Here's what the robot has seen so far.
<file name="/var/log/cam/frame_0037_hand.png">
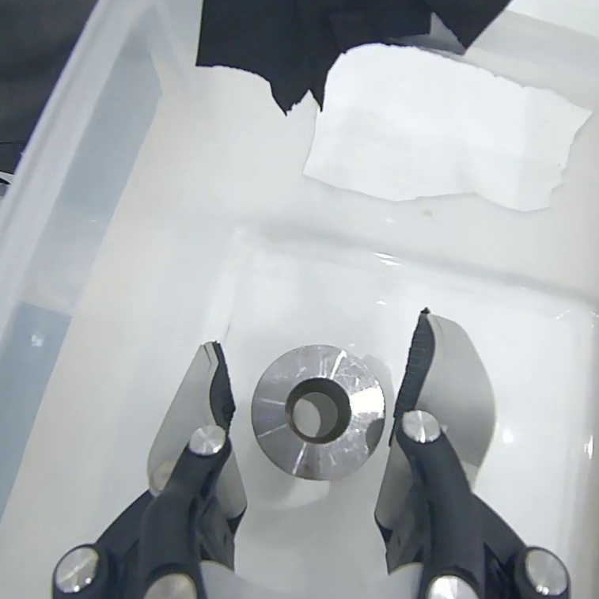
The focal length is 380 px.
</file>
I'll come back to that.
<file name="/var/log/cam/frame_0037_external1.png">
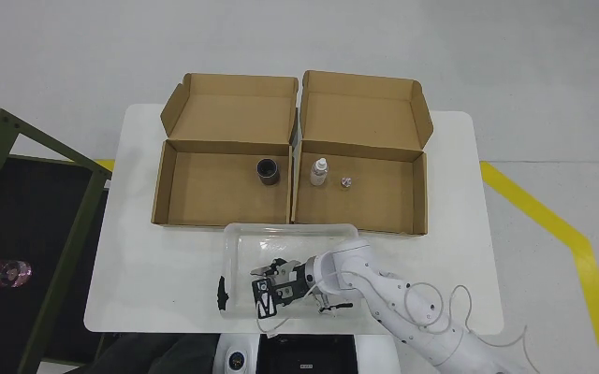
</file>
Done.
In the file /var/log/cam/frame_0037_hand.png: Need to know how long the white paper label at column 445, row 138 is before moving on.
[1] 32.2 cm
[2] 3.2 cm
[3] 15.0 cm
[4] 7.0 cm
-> 4
